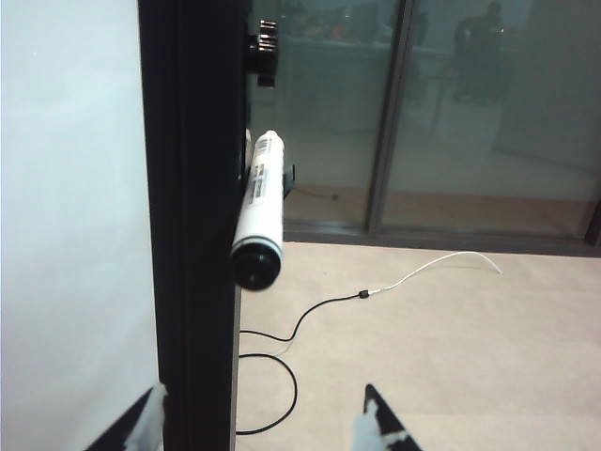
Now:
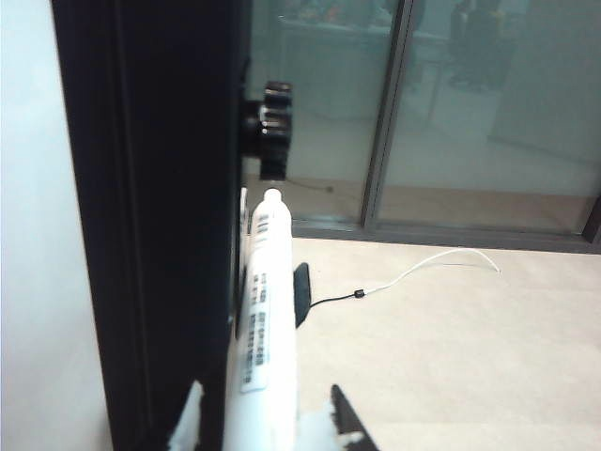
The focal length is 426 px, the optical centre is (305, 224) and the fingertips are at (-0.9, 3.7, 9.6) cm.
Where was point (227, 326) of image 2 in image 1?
[238, 185]
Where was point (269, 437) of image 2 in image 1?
[262, 224]
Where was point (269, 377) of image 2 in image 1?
[263, 201]
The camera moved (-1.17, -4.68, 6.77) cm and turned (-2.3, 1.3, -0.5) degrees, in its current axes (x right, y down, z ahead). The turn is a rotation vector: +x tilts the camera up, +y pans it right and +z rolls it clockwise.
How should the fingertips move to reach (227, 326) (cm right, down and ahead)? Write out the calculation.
Match in image 1: (238, 185)
Lens distortion: small
With the camera's turn undone = (238, 185) rotated by (2.3, -1.3, 0.5) degrees = (228, 167)
Disparity in y = 167 - 326 = -159 px
Pixels from centre = 167 - 224 = -57 px
Depth = (focal length * move down - pixels from centre * move ahead) / disparity = (426 * (-4.68) - (-57) * 6.77) / (-159) = (-1993.68 - (-385.89)) / (-159) = -1607.79 / (-159) = 10.1 cm
Right of the camera = (x - centre x) * depth / focal length = (227 - 305) * 10.1 / 426 = -1.8 cm
Down from the camera = (y - centre y) * depth / focal length = (326 - 224) * 10.1 / 426 = 2.4 cm
Offset = (right, down, depth) - fingertips = (-1.8, 2.4, 10.1) - (-0.9, 3.7, 9.6) = (-0.9, -1.3, 0.5) cm
If I closed now, would that point be between the fingertips? maybe
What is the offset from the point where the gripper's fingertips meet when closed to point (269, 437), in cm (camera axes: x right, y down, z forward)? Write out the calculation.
Match in image 1: (262, 224)
Lens distortion: small
With the camera's turn undone = (262, 224) rotated by (2.3, -1.3, 0.5) degrees = (252, 206)
Disparity in y = 206 - 437 = -231 px
Pixels from centre = 206 - 224 = -18 px
Depth = (focal length * move down - pixels from centre * move ahead) / disparity = (426 * (-4.68) - (-18) * 6.77) / (-231) = (-1993.68 - (-121.86)) / (-231) = -1871.82 / (-231) = 8.1 cm
Right of the camera = (x - centre x) * depth / focal length = (269 - 305) * 8.1 / 426 = -0.7 cm
Down from the camera = (y - centre y) * depth / focal length = (437 - 224) * 8.1 / 426 = 4.0 cm
Offset = (right, down, depth) - fingertips = (-0.7, 4.0, 8.1) - (-0.9, 3.7, 9.6) = (0.2, 0.3, -1.5) cm
If I closed now, would that point be between the fingertips? yes
